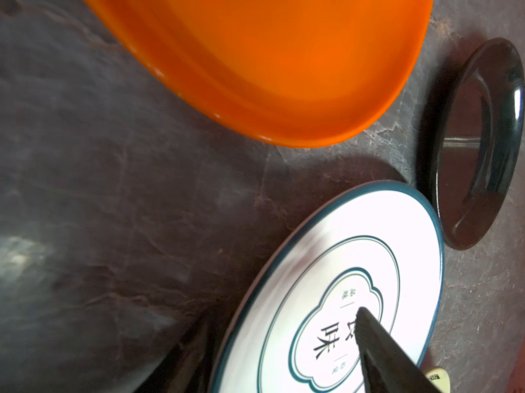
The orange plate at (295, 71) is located 0.098 m from the end effector's fingertips.
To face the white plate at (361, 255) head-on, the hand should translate 0.045 m to the right and 0.001 m up.
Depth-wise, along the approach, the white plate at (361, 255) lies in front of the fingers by 0.038 m.
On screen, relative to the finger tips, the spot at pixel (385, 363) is lower.
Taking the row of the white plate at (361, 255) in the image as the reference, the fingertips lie below it.
